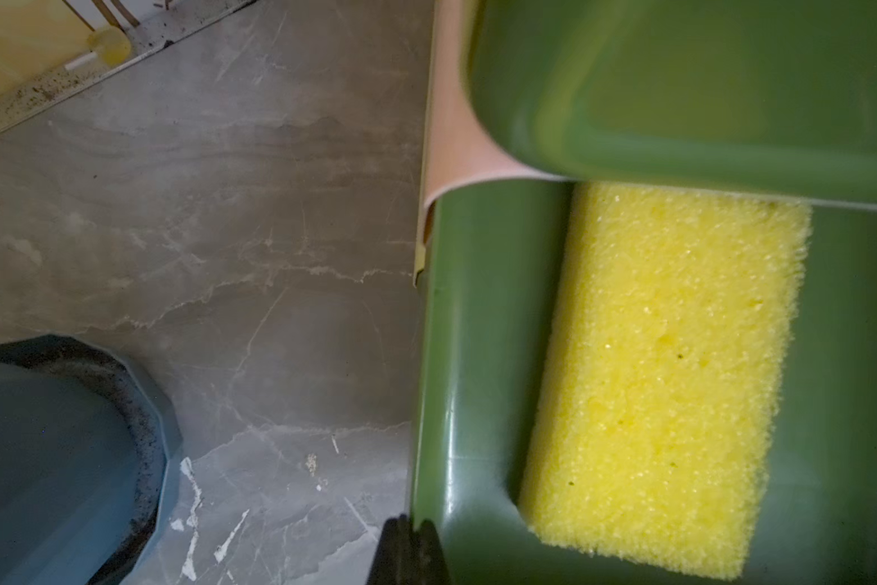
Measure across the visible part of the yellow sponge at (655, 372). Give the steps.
True size ≈ 7.6 cm
Opposite edges: (547, 353), (778, 395)
Apparent size = √((778 - 547)² + (395 - 353)²) = 235 px
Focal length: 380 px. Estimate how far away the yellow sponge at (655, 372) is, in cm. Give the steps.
Distance = focal length × true size / apparent size = 380 × 7.6 / 235 = 12.3 cm
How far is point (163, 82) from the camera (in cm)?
23.2
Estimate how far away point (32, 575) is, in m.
0.131
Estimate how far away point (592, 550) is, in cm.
13.4
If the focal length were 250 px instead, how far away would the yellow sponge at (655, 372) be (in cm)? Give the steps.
Distance = focal length × true size / apparent size = 250 × 7.6 / 235 = 8.1 cm
